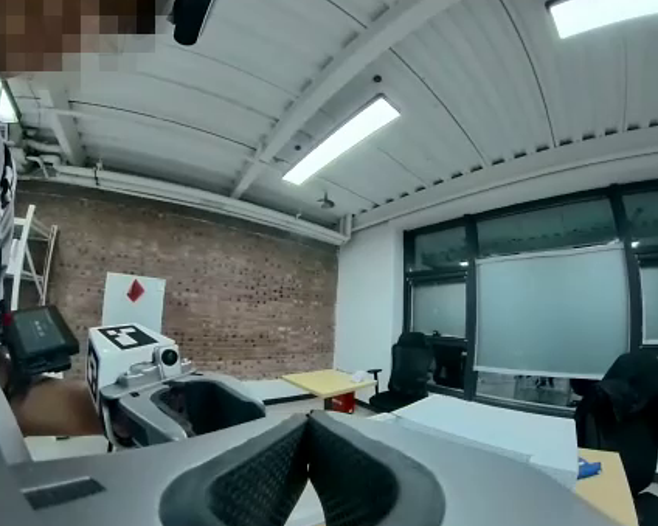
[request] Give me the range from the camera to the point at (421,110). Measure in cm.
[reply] The point at (421,110) sits about 179.5 centimeters away.
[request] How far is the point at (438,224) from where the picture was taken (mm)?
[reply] It's 3244 millimeters away.
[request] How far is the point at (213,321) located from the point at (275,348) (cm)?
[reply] I get 97.3 centimeters.
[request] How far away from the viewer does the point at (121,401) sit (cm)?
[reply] Roughly 12.2 centimeters from the viewpoint.
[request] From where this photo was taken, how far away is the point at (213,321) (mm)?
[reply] Its depth is about 2690 millimeters.
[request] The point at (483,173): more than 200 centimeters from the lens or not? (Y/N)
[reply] Y
